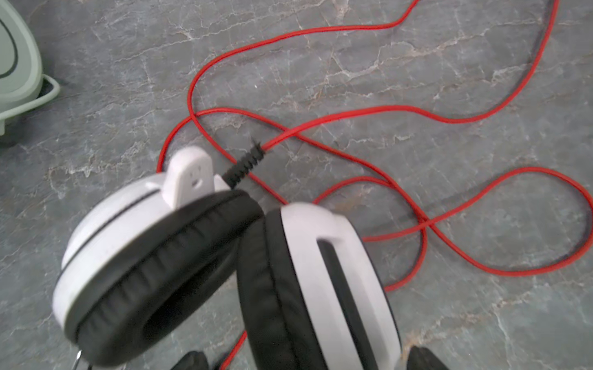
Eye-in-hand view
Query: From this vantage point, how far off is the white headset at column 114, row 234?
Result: ~106 millimeters.
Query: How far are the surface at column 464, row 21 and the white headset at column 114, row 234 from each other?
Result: ~290 millimeters.
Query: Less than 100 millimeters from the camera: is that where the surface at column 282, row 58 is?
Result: No.
